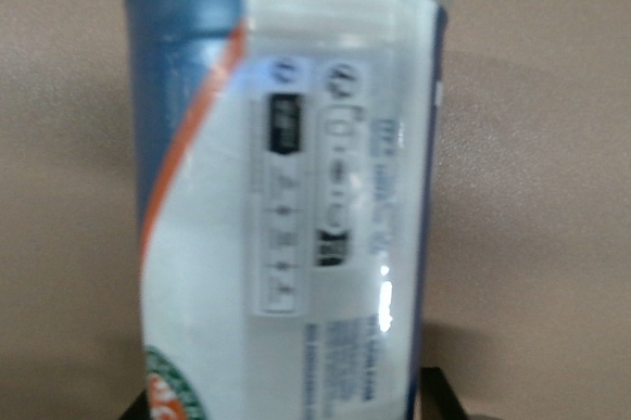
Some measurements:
How big is the gap between the gripper tips and the can at (287, 86), in inches? Use a full sentence.
=> The can at (287, 86) lies roughly 4.7 inches from the fingertips.
